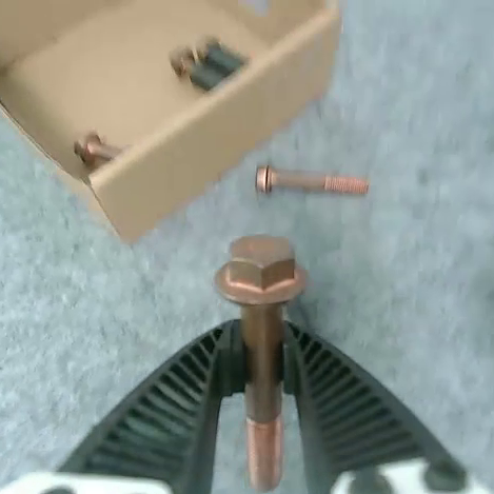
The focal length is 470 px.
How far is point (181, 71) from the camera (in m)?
0.351
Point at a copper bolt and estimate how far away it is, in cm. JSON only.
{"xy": [269, 178], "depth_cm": 30.9}
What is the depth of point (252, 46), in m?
0.375
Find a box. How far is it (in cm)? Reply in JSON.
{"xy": [70, 67], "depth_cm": 36.0}
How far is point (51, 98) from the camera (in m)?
0.348
